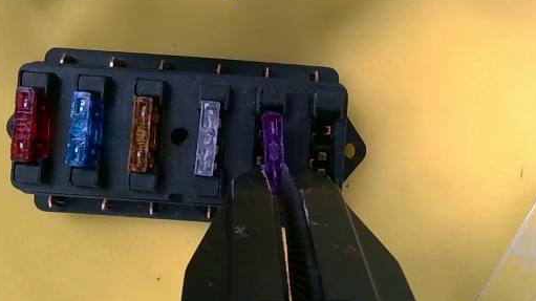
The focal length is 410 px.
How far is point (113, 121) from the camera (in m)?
0.119
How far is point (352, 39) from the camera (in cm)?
13.9
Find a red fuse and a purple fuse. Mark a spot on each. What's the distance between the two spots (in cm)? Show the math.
Red fuse: at (29, 148), depth ≈ 11.3 cm
Purple fuse: at (272, 120), depth ≈ 11.2 cm
Gap across the image ≈ 6.7 cm
Depth gap = 11.3 − 11.2 = 0.1 cm
Distance = √(gap across the image² + depth gap²) = √(6.7² + 0.1²) = 6.7 cm
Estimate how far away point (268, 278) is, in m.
0.060
